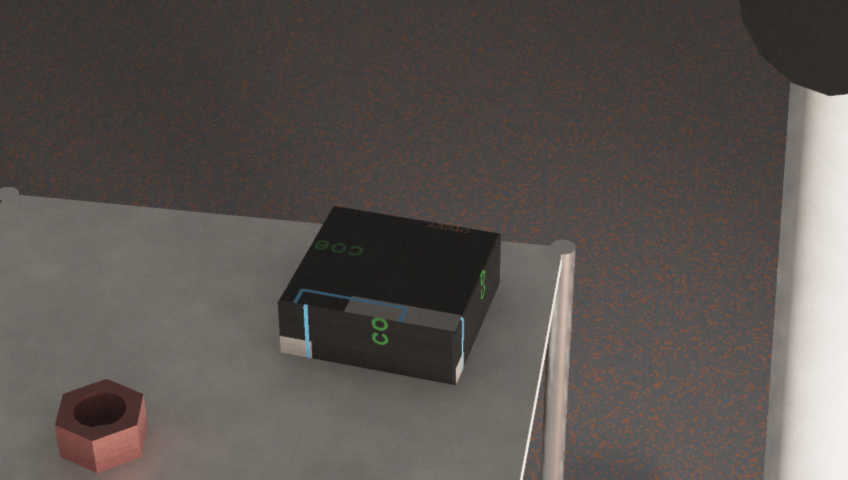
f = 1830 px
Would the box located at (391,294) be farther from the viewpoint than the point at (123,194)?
no
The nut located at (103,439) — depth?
70.4 cm
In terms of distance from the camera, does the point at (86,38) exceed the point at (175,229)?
yes
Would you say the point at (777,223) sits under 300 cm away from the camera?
yes
